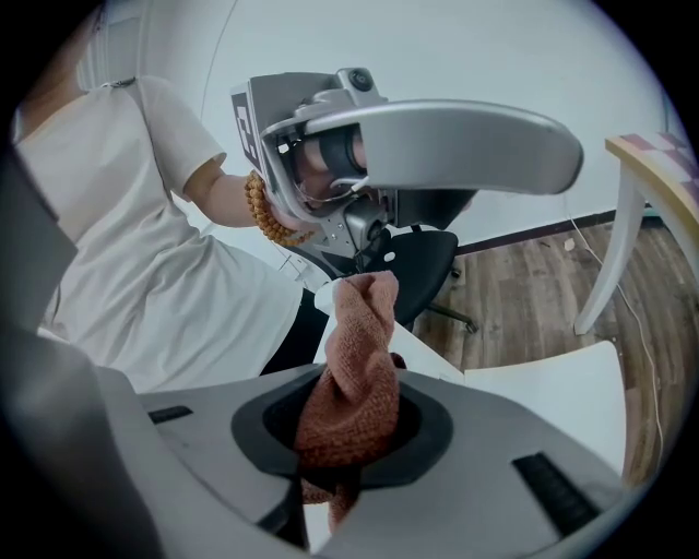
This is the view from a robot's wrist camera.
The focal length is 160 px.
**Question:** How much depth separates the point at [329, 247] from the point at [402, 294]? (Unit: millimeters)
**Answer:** Around 503 millimeters

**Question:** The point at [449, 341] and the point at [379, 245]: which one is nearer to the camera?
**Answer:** The point at [449, 341]

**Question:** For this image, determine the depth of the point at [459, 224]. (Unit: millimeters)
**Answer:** Around 880 millimeters

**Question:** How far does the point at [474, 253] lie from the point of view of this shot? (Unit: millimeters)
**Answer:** Around 972 millimeters

